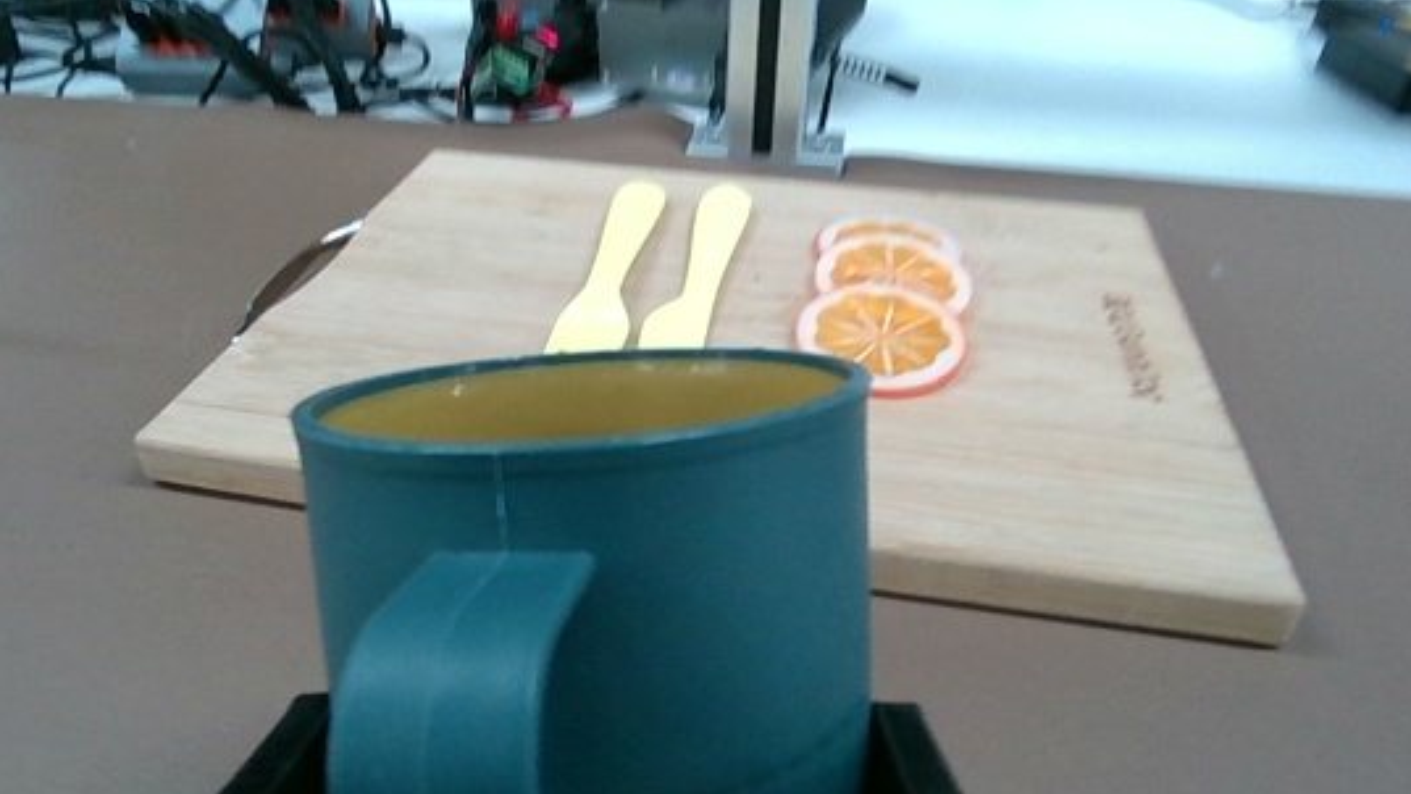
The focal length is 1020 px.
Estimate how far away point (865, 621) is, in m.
0.137
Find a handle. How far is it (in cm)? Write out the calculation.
Position in the image: (434, 790)
Edges: (328, 769), (538, 782)
Size in the image = √((538 − 328)² + (782 − 769)²) = 210 px
True size ≈ 2.0 cm
Distance from the camera = focal length × true size / size in the image = 1020 × 2.0 / 210 = 9.7 cm
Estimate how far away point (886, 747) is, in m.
0.138
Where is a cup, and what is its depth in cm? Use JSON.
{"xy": [592, 561], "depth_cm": 10.7}
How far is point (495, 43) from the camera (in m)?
0.626
